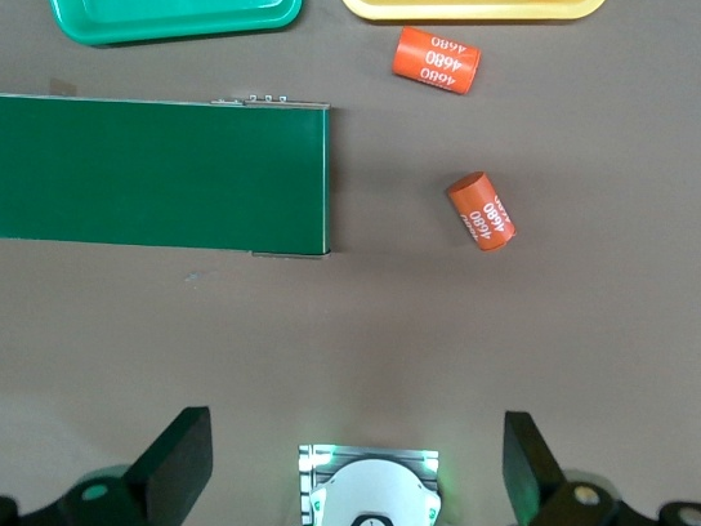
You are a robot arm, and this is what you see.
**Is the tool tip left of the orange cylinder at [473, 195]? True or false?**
True.

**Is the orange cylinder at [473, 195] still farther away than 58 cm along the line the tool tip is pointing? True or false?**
False.

